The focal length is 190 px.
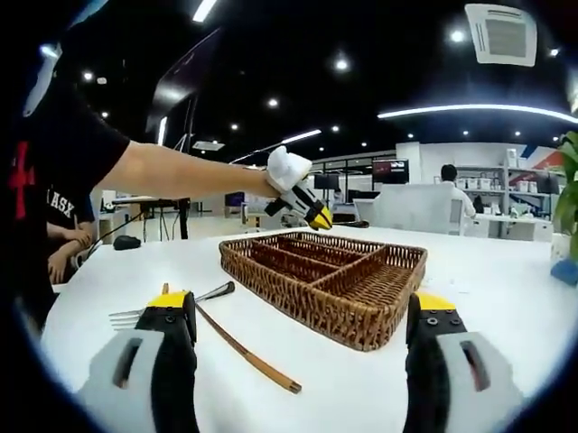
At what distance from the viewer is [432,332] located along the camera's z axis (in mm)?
56
